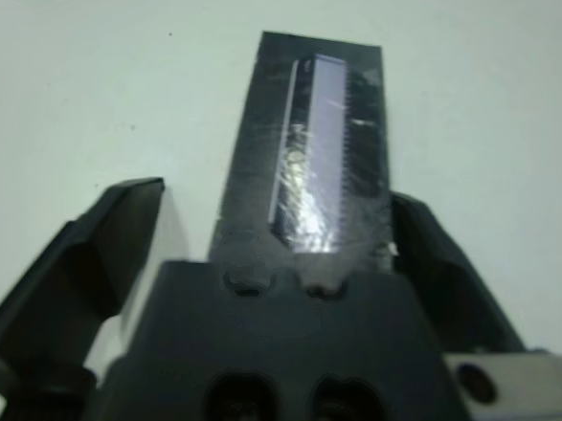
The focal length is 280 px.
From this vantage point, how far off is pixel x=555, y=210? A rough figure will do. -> About 5 inches.
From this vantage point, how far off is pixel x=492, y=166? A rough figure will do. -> About 6 inches.
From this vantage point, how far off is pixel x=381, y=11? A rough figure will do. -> About 8 inches.
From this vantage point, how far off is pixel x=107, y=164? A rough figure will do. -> About 5 inches.
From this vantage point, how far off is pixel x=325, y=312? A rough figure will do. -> About 2 inches.
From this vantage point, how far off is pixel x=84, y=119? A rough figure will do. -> About 6 inches.
